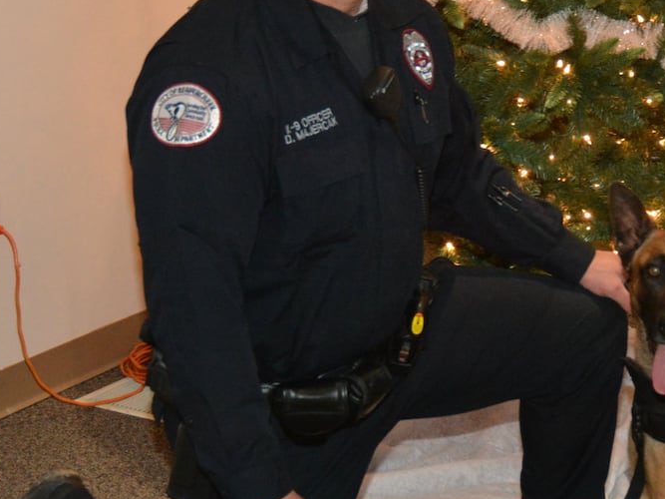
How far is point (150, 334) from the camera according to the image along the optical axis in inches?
95.3

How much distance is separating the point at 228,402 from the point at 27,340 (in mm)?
1897

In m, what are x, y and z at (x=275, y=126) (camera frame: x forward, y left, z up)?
(2.45, 0.09, 0.20)

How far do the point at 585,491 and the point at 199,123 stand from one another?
1.16 metres

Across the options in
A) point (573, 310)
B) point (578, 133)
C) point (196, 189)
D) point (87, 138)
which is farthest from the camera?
point (87, 138)

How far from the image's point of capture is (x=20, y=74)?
13.0 feet

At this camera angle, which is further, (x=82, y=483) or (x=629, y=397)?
(x=629, y=397)

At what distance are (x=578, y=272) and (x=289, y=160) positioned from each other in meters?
0.76

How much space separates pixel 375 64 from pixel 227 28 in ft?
0.96

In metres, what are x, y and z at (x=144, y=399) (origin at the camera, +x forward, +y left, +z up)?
(4.14, 0.52, -0.42)

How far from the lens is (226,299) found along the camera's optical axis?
2.35 meters

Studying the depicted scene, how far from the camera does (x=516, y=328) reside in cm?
278

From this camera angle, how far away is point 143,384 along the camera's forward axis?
4268 mm

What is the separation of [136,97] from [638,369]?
104cm

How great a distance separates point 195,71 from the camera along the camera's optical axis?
239 centimetres

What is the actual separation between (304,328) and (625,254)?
676 mm

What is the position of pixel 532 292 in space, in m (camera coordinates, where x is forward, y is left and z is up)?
(2.82, -0.39, -0.08)

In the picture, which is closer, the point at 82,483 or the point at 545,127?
the point at 82,483

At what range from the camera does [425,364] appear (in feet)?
8.93

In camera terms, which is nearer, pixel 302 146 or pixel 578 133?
pixel 302 146

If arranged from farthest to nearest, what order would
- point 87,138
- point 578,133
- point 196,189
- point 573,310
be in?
point 87,138 → point 578,133 → point 573,310 → point 196,189

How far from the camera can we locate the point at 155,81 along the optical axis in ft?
7.89

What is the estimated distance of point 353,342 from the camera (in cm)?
258
